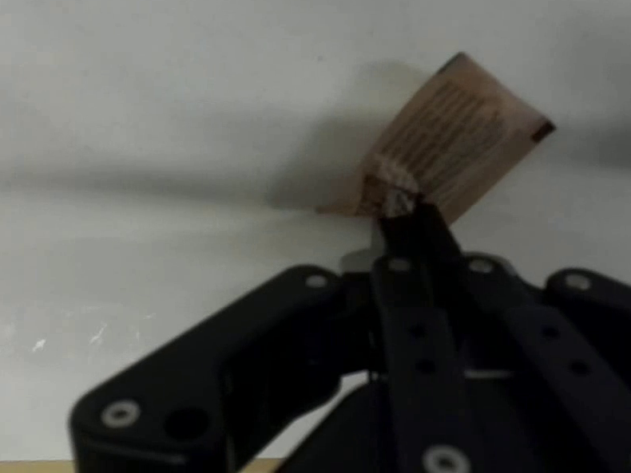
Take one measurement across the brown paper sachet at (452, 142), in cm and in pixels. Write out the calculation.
Actual size ≈ 4.8 cm
Opposite edges: (379, 216), (507, 88)
Apparent size = sqrt((507 - 379)^2 + (216 - 88)^2) = 181 px
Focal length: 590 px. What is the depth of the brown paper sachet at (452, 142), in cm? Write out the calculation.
Depth = focal length * actual size / apparent size = 590 * 4.8 / 181 = 15.6 cm
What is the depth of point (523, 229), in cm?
18.2
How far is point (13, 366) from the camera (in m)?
0.193
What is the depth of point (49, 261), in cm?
16.9
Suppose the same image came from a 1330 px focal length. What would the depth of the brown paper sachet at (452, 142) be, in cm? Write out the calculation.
Depth = focal length * actual size / apparent size = 1330 * 4.8 / 181 = 35.3 cm
